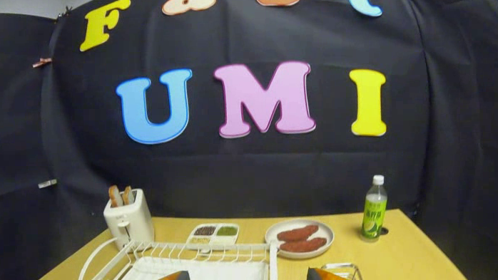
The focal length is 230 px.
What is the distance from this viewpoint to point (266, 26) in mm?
795

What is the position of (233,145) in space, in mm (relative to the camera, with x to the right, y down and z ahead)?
(-58, 19, 843)

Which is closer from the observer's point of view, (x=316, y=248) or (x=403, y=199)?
(x=316, y=248)

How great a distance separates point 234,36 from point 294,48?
22.1 cm

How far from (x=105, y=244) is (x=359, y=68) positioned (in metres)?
1.131

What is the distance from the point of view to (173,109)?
0.838 m

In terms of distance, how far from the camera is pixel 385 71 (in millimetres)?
792

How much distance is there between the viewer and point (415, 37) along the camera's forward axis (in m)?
0.757

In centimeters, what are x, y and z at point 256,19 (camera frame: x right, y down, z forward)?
(2.8, -54.7, 79.3)

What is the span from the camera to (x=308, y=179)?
2.760 ft

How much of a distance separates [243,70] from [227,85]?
0.085 meters

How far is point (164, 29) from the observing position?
0.809m

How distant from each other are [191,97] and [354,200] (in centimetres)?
77.3

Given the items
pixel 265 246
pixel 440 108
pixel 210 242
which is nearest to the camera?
pixel 265 246

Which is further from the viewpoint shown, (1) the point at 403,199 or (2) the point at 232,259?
(1) the point at 403,199

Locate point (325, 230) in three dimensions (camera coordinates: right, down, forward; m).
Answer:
(0.235, 0.305, 0.628)

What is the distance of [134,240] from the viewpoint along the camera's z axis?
1.767 feet

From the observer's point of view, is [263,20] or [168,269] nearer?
[168,269]

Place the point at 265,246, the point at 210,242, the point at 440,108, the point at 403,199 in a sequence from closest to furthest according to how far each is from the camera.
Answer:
the point at 265,246
the point at 210,242
the point at 440,108
the point at 403,199

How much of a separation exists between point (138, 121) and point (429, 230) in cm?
137.3

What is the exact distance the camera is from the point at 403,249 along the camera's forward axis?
1.535 ft

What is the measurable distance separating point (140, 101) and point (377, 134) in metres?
0.925

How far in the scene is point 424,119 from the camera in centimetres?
80.1
